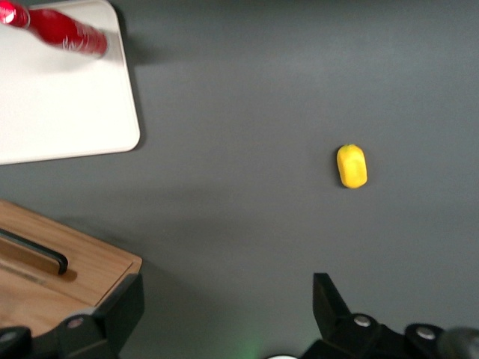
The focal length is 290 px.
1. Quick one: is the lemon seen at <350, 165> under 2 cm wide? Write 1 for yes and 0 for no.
0
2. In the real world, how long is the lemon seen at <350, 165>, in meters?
0.081
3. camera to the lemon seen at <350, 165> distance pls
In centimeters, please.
50.4
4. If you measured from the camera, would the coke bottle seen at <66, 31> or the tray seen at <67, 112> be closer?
coke bottle
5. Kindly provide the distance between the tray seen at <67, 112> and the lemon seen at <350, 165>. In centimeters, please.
54.1
